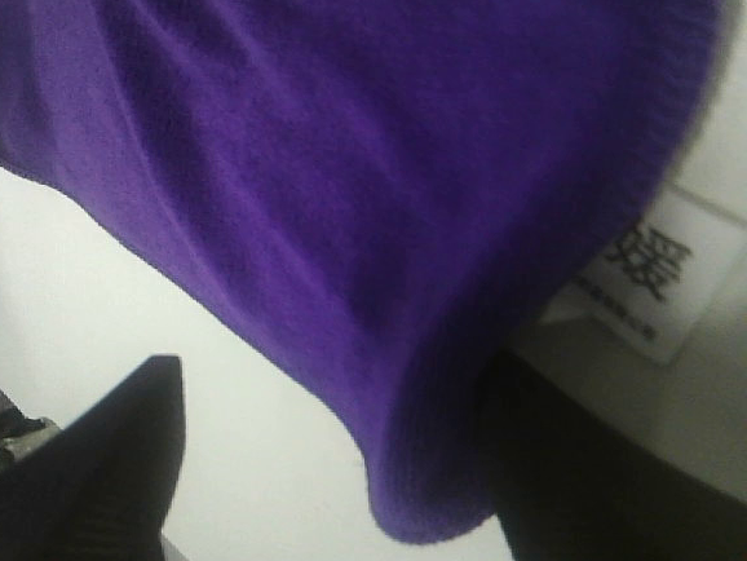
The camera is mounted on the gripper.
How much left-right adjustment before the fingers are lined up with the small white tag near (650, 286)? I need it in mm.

41 mm to the right, more or less.

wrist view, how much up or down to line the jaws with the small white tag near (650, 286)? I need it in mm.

Roughly 35 mm up.

